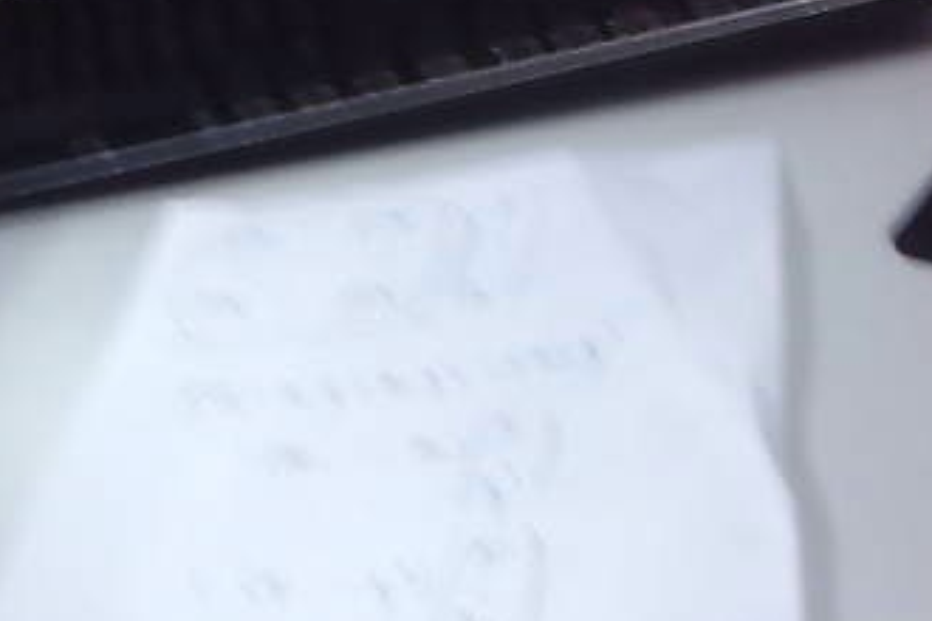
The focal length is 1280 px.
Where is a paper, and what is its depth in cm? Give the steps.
Pixel: (408, 433)
Endpoints: (18, 540), (792, 528)
Apparent span = √((792 - 18)² + (540 - 528)²) = 774 px
Real span ≈ 20.5 cm
Distance from the camera = focal length · real span / apparent span = 1280 · 20.5 / 774 = 33.9 cm
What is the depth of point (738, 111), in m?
0.407
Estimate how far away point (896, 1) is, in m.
0.384
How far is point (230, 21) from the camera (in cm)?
49.8
